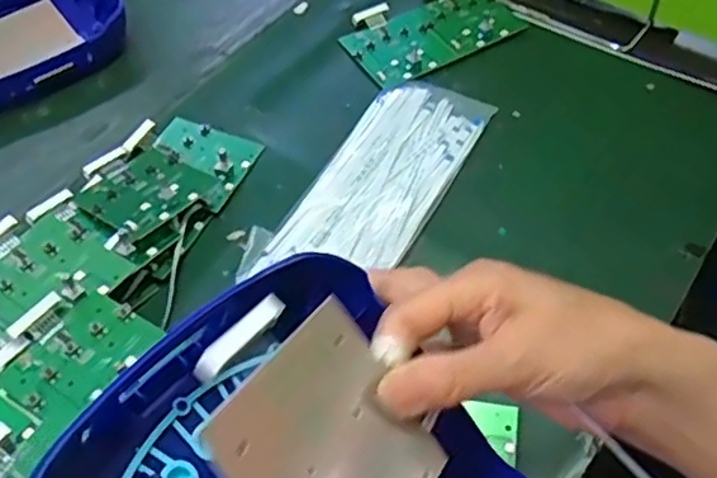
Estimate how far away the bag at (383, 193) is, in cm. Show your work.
Edges: (425, 83), (242, 279)
Actual size ≈ 19.9 cm
Apparent size = √((425 − 242)² + (279 − 83)²) = 268 px
Focal length ≈ 720 px
Depth = focal length × actual size / apparent size = 720 × 19.9 / 268 = 53.5 cm
